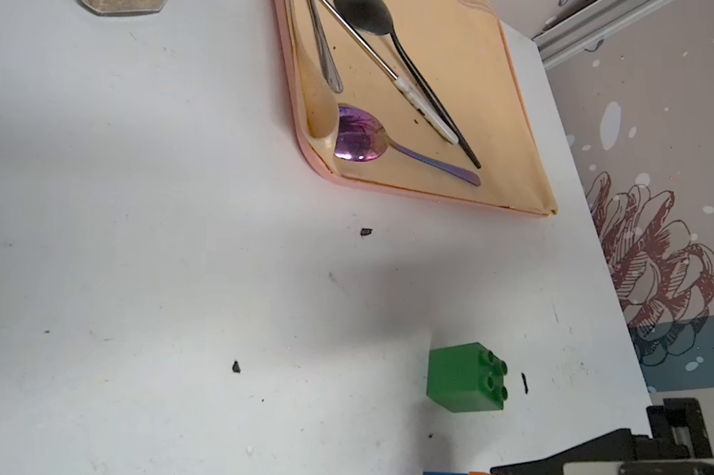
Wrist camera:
Q1. From where this photo was taken, how far away is the green brick seen at (465, 377), in centimetres? Just the number.
A1. 31.1

Q2. Does a 3 cm opening suffice to grasp the green brick seen at (465, 377) across its width? Yes or no?
A2. No.

